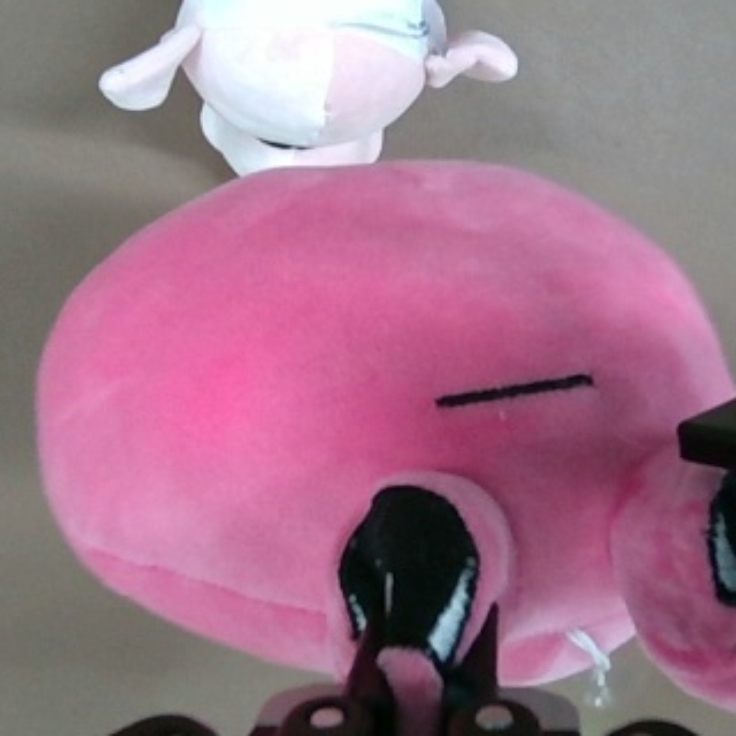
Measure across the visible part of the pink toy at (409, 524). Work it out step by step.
Actual size ≈ 12.0 cm
Opposite edges: (236, 645), (707, 320)
Size in pixels = √((707 - 236)² + (645 - 320)²) = 572 px
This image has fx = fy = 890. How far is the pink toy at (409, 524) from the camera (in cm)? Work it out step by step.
Distance from the camera = focal length × actual size / size in pixels = 890 × 12.0 / 572 = 18.7 cm
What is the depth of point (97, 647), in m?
0.54
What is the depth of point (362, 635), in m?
0.14
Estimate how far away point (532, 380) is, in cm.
18.4
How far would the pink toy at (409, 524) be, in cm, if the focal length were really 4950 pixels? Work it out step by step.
Distance from the camera = focal length × actual size / size in pixels = 4950 × 12.0 / 572 = 103.8 cm
